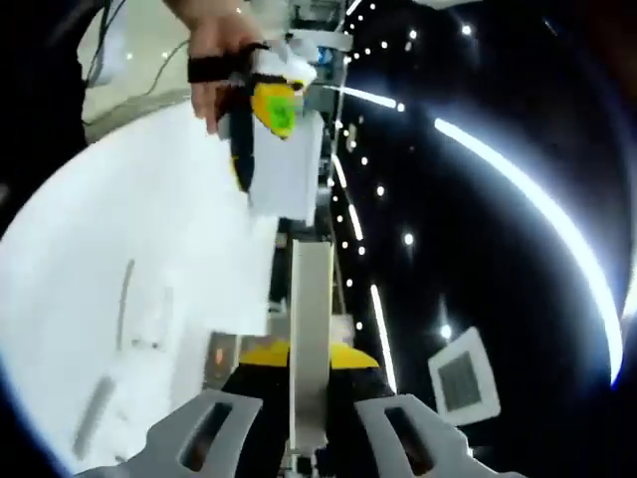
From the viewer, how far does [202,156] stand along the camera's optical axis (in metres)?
0.34

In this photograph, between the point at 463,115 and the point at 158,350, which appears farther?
the point at 463,115

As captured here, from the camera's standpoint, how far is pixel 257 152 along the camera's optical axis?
2.053 ft

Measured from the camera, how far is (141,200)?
187mm

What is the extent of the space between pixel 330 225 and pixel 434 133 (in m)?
4.34

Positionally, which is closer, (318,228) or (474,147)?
(474,147)

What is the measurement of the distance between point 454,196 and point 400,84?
2769mm

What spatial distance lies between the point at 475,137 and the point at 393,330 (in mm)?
3401

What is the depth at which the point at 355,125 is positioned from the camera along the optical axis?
18.029 ft

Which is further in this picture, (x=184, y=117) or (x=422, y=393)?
(x=422, y=393)

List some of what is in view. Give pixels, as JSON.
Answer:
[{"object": "narrow white bar", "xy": [311, 300]}, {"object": "desk", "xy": [119, 219]}]

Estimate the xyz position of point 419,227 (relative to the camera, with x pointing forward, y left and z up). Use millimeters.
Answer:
(3004, -1665, 305)

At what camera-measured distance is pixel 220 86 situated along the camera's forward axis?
156 mm

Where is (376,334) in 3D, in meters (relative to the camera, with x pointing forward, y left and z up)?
(4.424, -1.462, -2.014)

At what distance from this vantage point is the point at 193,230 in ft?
1.12

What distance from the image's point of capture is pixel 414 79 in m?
2.55

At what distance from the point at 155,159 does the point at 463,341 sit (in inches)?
90.61

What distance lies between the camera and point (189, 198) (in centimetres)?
31.4
